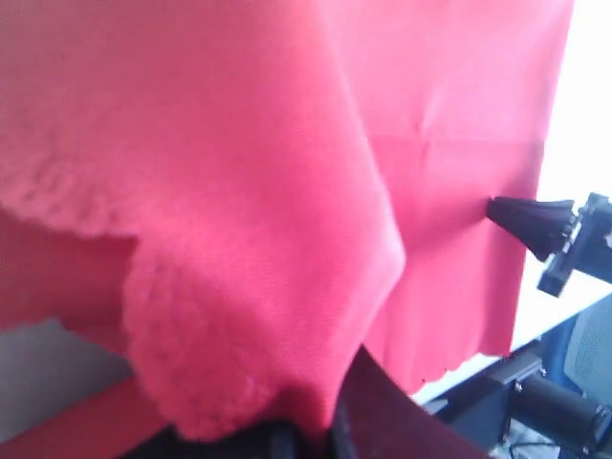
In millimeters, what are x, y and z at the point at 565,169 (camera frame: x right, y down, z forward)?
(327, -48, 594)

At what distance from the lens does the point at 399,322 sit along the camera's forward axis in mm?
422

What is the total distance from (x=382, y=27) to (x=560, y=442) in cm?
54.0

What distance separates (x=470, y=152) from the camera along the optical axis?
0.435m

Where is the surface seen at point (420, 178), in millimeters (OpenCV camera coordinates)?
(97, -25, 393)

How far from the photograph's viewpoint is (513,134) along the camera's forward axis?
1.583 ft

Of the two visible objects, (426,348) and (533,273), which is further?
(533,273)

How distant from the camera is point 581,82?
0.568 metres

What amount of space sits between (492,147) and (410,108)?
0.141 metres

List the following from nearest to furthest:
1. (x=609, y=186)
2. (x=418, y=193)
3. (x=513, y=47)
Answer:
1. (x=418, y=193)
2. (x=513, y=47)
3. (x=609, y=186)

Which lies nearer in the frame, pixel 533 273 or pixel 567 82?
pixel 567 82

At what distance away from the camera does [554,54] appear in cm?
49.6

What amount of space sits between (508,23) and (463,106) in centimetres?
9.1

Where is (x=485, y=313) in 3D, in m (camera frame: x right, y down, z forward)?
(0.204, 0.118, 0.534)

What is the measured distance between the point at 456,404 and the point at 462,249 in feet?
0.672

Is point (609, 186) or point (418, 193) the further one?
point (609, 186)

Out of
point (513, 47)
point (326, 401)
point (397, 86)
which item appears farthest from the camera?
point (513, 47)

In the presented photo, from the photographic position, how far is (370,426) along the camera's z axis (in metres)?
0.067

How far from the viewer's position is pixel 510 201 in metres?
0.470

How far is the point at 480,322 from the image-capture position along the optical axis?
533 mm

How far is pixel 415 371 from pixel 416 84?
10.68 inches

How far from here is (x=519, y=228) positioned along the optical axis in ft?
1.490
